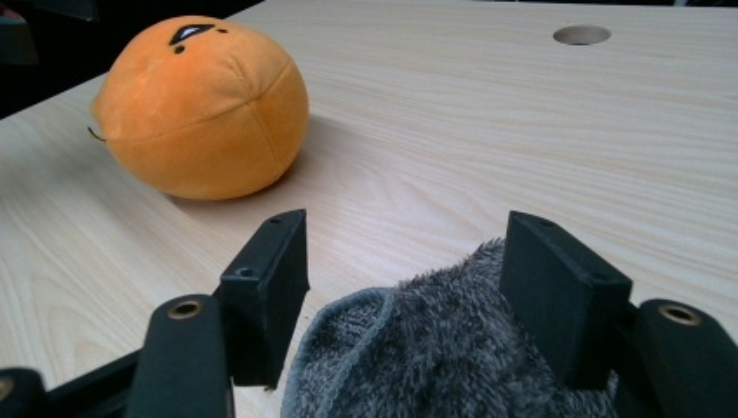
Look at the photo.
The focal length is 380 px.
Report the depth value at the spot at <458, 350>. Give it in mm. Approx. 124 millimetres
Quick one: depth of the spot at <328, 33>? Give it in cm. Approx. 49.2 centimetres
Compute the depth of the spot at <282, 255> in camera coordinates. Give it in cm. Approx. 8.0 centimetres
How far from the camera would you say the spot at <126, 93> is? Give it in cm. Approx. 20.9 centimetres
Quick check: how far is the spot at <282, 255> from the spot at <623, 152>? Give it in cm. Approx. 23.5 centimetres
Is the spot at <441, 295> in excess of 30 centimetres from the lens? No
